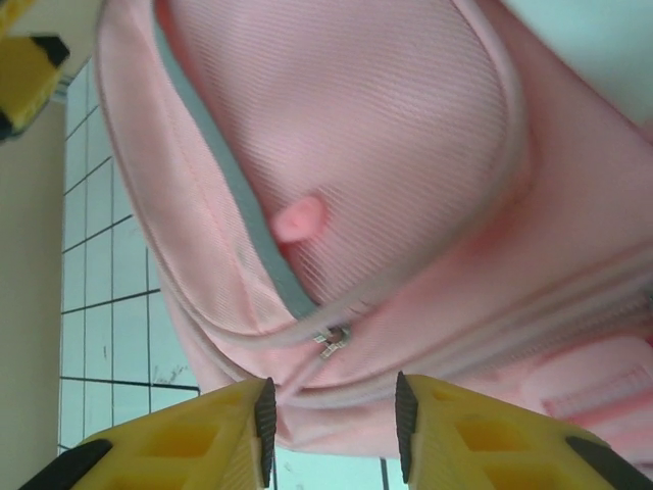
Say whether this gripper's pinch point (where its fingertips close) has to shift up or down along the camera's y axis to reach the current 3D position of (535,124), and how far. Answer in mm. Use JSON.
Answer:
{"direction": "up", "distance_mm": 72}

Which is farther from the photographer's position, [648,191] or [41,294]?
[41,294]

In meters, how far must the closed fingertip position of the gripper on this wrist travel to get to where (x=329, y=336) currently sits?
0.039

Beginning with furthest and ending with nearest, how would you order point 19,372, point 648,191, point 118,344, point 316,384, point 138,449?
point 19,372 → point 118,344 → point 316,384 → point 648,191 → point 138,449

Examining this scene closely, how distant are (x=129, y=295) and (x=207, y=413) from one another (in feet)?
1.529

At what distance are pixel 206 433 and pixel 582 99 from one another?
0.420 ft

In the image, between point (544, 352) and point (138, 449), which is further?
point (544, 352)

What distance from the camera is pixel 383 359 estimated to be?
132 millimetres

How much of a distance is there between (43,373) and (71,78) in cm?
50.7

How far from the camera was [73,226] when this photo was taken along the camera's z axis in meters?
0.634

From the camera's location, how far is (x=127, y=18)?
0.750 feet

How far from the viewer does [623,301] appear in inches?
3.90

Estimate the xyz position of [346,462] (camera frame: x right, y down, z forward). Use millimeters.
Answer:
(13, 136, 255)

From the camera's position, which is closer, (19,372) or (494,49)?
(494,49)

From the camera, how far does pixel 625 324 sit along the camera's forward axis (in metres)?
0.102

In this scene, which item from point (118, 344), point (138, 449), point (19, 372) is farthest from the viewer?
point (19, 372)

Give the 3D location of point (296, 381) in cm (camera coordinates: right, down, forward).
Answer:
(-1.1, 4.9, 14.8)

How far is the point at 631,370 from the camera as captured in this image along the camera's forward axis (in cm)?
10.1

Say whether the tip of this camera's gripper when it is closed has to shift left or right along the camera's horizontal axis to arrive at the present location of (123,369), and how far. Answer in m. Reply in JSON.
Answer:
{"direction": "left", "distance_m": 0.244}

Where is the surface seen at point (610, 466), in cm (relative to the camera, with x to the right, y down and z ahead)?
(4.0, 3.0, 5.6)

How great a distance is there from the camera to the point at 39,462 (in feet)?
2.024

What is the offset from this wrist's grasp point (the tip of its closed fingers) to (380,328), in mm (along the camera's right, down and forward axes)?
(15, -9, 38)

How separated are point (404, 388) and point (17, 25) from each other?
81.6cm

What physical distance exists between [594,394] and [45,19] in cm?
80.4

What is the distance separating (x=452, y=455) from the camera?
5.9cm

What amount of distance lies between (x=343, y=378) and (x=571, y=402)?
6.9cm

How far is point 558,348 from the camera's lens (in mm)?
110
